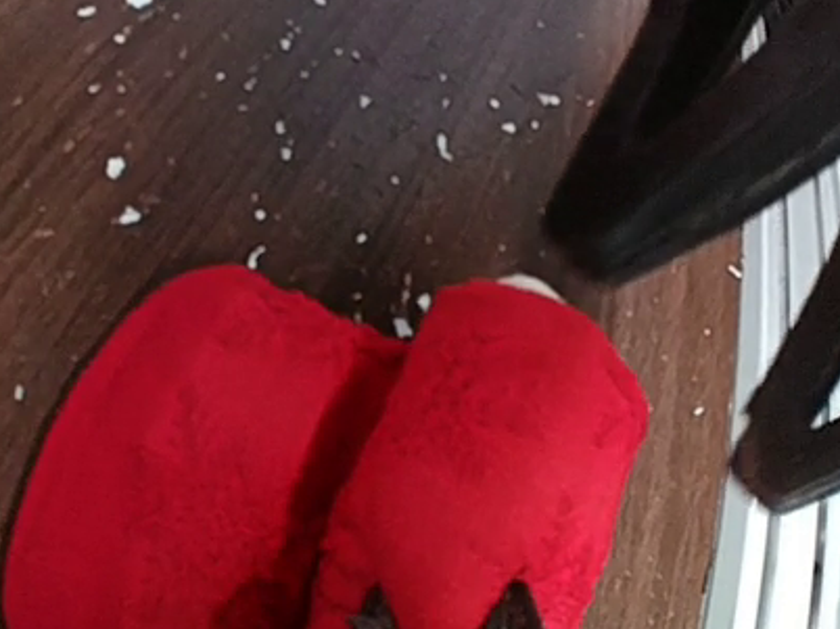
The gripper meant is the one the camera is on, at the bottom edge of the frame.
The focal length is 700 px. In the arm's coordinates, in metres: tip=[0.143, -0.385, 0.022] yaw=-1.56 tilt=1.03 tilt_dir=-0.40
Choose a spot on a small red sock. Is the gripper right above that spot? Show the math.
Small red sock: at (487, 481)
Spot straight below the gripper: (377, 606)
Offset right in the image ≈ -0.004 m
Offset up in the image ≈ 0.017 m
Image right, in the arm's axes = (cos(yaw), sin(yaw)) = (cos(-1.56), sin(-1.56)) = (0.011, -1.000)
Image up, in the arm's axes = (-sin(yaw), cos(yaw)) = (1.000, 0.011)
Move = offset right · image right + offset up · image up = -0.004 · (0.011, -1.000) + 0.017 · (1.000, 0.011) = (0.017, 0.004) m
New position = tip + move = (0.143, -0.385) + (0.017, 0.004) = (0.160, -0.381) m
Length of the move = √(0.017² + 0.004²) = 0.017 m
Lined up (within 0.02 m)? 0.017 < 0.02, so yes
